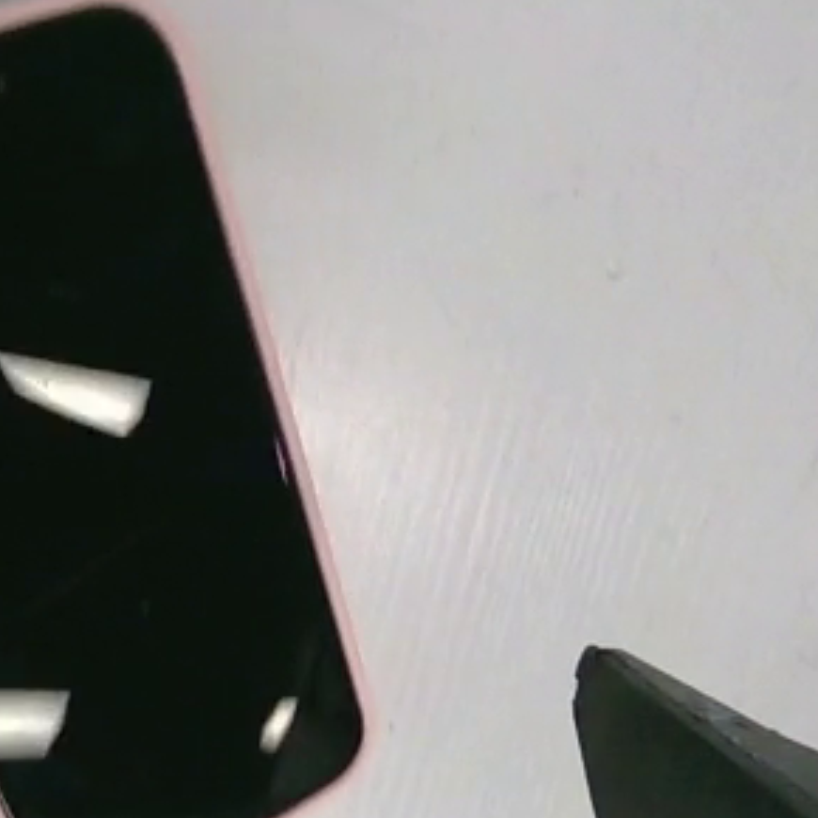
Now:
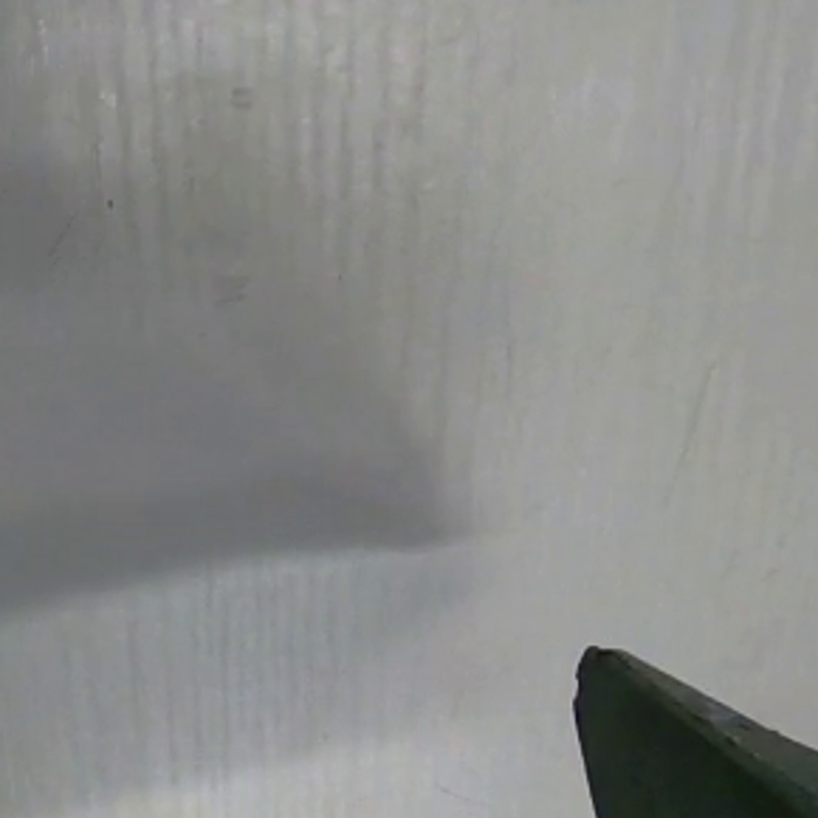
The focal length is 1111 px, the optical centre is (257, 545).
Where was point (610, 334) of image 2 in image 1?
[791, 381]
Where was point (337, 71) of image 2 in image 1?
[704, 164]
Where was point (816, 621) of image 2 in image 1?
out of view
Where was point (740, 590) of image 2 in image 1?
out of view
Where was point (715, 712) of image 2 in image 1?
on the gripper
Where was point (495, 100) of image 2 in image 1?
[769, 212]
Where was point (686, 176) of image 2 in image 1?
out of view
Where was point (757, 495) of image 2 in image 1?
out of view
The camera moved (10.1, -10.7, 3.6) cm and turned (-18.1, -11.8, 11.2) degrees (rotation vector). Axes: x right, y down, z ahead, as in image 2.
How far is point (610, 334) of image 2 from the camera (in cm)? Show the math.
Same point in image 1: (791, 381)
Lens distortion: small
Without the rotation = (791, 381) rotated by (18.1, 11.8, -11.2) degrees = (1112, -227)
Disparity in y = -227 - 334 = -561 px
Pixels from centre = -227 - 545 = -772 px
Depth = (focal length * move down - pixels from centre * move ahead) / disparity = (1111 * (-10.7) - (-772) * 3.6) / (-561) = (-11887.7 - (-2779.2)) / (-561) = -9108.5 / (-561) = 16.2 cm
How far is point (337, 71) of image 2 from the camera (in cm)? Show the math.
Same point in image 1: (704, 164)
Lens distortion: small
Without the rotation = (704, 164) rotated by (18.1, 11.8, -11.2) degrees = (978, -521)
Disparity in x = 978 - 337 = 641 px
Pixels from centre = 978 - 257 = 721 px
Depth = (focal length * move right - pixels from centre * move ahead) / disparity = (1111 * 10.1 - 721 * 3.6) / 641 = (11221.1 - 2595.6) / 641 = 8625.5 / 641 = 13.5 cm
